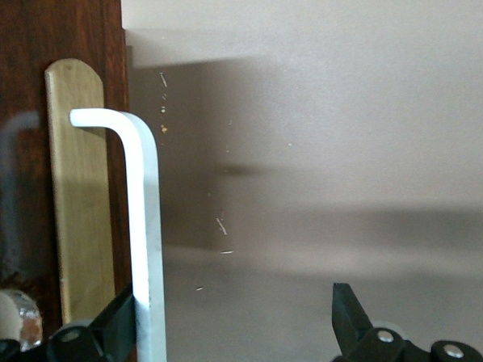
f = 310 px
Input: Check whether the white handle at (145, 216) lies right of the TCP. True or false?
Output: false
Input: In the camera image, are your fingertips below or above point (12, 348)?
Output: above
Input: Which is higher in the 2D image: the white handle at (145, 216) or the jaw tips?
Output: the white handle at (145, 216)
